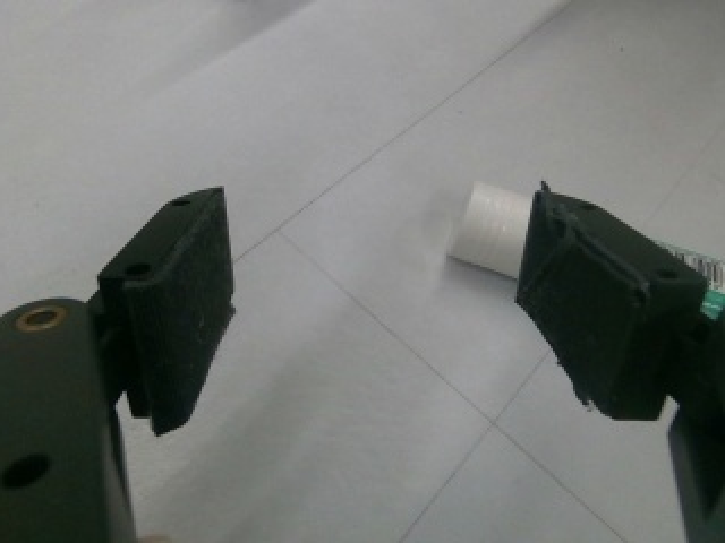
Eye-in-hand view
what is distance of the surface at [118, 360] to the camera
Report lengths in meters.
0.076 m
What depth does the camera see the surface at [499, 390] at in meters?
0.146 m
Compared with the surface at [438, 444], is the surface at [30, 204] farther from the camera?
yep
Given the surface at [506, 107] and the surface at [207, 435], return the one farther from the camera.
the surface at [506, 107]
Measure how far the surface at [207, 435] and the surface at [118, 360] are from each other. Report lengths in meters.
0.062 m
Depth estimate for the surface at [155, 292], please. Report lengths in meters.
0.073 m
